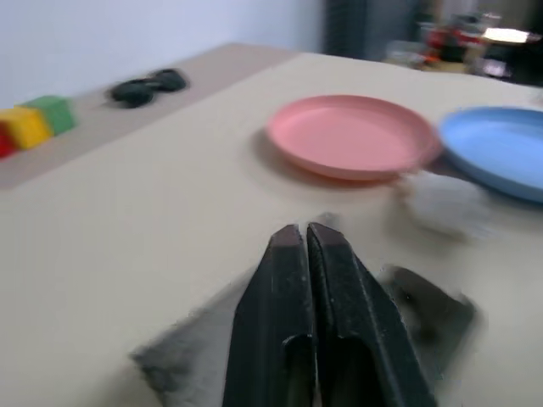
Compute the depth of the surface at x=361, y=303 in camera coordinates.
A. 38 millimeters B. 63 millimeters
B
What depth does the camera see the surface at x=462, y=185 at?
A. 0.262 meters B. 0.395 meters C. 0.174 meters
A
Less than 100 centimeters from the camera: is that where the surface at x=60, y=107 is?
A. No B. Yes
B
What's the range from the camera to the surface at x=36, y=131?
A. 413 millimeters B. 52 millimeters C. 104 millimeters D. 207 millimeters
A
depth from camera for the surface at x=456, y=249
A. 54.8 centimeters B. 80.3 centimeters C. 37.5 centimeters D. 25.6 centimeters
D
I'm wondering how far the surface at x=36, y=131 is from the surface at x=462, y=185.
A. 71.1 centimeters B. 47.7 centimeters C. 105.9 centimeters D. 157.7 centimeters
B
